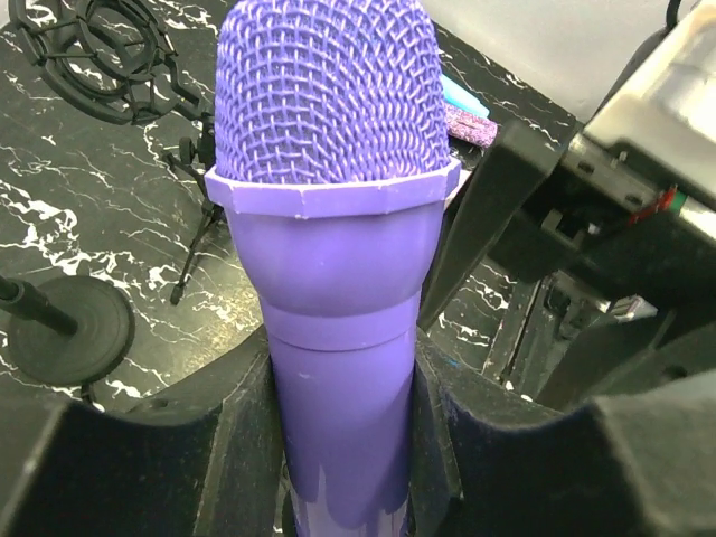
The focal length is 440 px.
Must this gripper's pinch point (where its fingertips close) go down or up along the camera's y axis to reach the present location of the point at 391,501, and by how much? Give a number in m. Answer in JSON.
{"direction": "down", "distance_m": 0.043}

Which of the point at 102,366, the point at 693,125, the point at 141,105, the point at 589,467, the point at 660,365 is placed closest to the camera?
the point at 589,467

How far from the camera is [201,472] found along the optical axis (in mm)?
56

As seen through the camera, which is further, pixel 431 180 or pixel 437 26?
pixel 437 26

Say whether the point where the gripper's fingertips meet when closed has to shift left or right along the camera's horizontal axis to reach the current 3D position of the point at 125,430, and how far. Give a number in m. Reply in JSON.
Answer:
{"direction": "left", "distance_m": 0.020}

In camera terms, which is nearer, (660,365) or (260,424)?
(260,424)

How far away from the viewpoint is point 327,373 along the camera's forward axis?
92 millimetres

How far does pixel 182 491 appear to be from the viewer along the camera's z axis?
0.183 feet

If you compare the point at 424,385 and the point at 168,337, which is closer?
the point at 424,385

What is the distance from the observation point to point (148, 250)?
1.565 ft

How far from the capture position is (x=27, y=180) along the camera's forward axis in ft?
1.523

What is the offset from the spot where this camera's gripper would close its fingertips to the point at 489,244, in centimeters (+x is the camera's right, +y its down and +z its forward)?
(5.8, -2.9, 2.7)

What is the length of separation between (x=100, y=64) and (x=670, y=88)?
0.895ft

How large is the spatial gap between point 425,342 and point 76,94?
0.251 m

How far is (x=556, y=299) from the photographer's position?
0.606m

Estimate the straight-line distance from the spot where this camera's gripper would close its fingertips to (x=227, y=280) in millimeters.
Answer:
367

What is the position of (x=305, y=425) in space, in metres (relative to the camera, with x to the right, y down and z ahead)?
(-0.010, 0.036, 0.103)

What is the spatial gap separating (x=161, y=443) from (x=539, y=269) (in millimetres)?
201

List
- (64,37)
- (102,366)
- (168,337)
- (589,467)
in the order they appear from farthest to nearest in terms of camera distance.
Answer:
(168,337)
(102,366)
(64,37)
(589,467)

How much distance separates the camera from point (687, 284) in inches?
6.32

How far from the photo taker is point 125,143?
19.90 inches

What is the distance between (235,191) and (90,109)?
238 mm

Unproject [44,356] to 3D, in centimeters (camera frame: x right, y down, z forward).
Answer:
(-28.8, 7.9, 40.8)

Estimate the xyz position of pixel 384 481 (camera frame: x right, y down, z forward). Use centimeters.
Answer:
(0.9, 5.3, 11.1)

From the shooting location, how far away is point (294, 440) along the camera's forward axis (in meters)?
0.108

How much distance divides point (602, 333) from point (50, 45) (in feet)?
1.069

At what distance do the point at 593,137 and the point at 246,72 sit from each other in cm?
12.4
